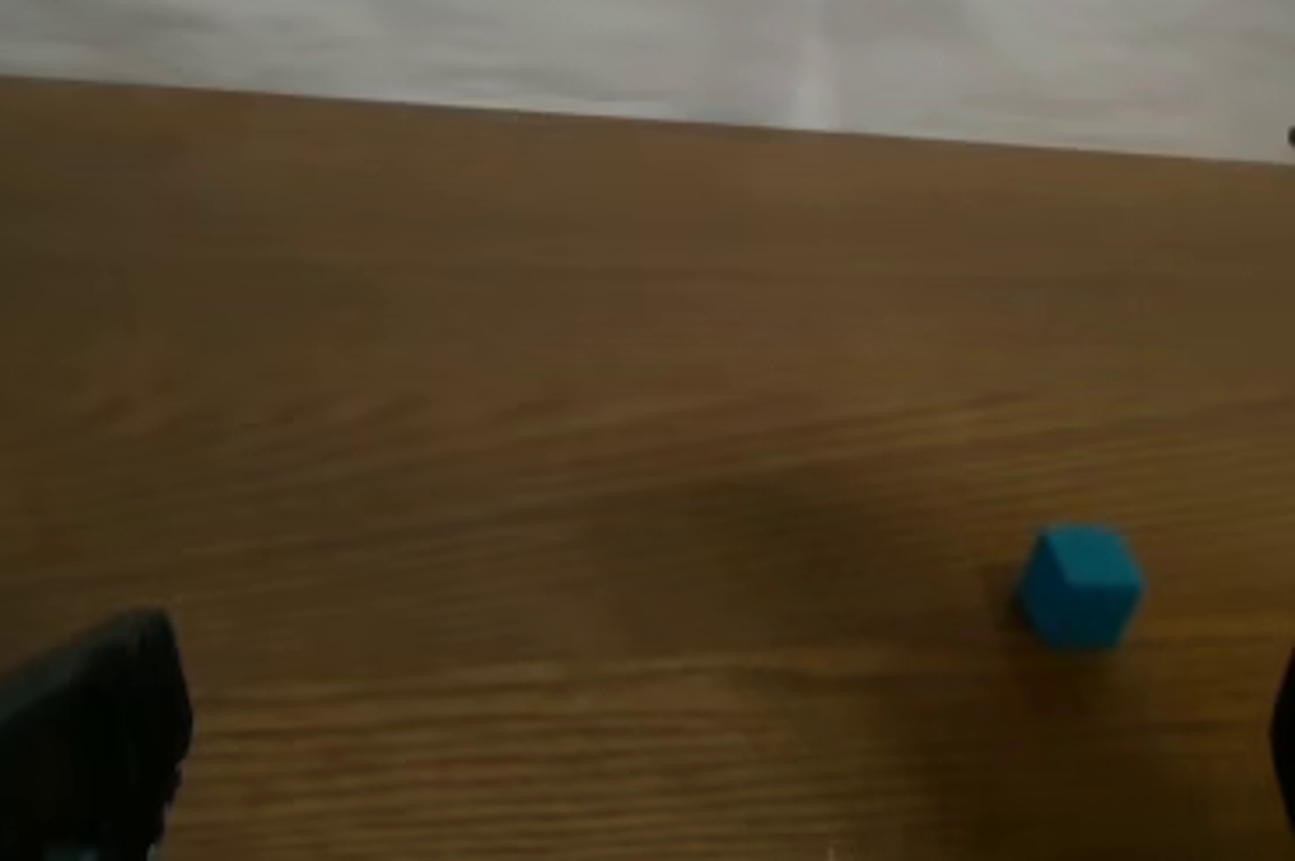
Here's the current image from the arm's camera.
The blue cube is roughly 0.038 m across.
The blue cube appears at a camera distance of 0.344 m.
